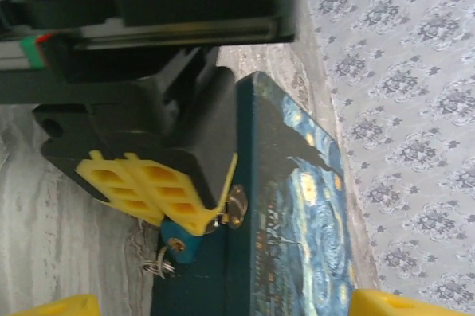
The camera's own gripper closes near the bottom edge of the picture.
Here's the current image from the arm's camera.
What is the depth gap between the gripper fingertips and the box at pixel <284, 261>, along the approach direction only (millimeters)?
around 60 millimeters
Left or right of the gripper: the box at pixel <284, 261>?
right
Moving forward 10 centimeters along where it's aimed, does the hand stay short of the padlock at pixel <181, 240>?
no
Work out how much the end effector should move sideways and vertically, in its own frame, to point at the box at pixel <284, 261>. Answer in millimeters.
32 millimeters right / 31 millimeters down
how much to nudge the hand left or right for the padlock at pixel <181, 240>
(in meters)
0.020 meters left
